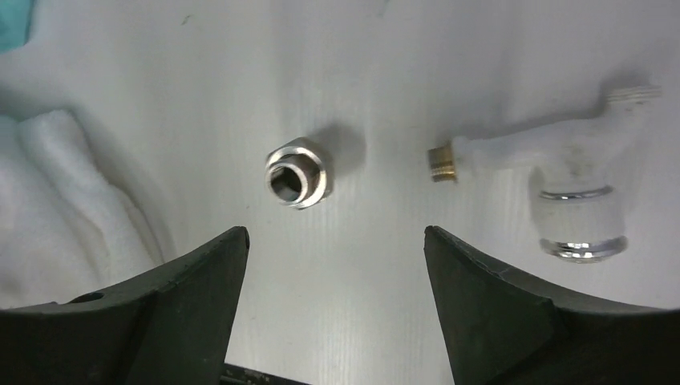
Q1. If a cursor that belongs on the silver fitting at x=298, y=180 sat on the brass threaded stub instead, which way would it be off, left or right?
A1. right

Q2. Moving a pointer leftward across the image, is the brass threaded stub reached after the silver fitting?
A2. no

